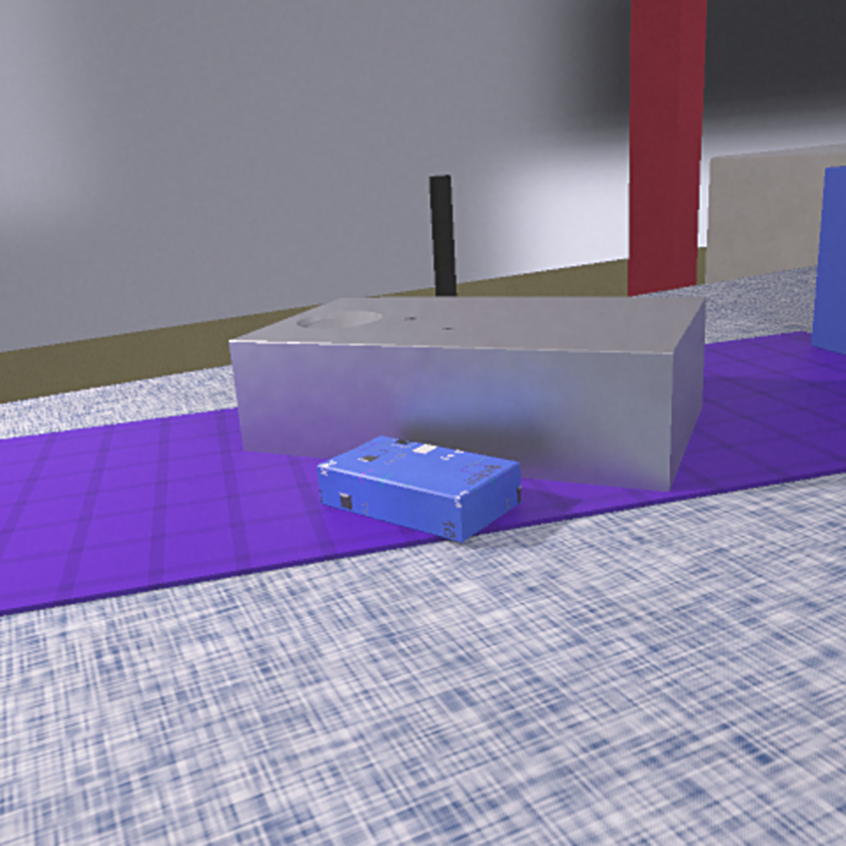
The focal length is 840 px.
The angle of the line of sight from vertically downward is 72°.
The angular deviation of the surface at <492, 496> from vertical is 0°.
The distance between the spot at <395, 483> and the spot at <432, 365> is 0.072 m.
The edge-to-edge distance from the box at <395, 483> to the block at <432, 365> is 0.011 m.
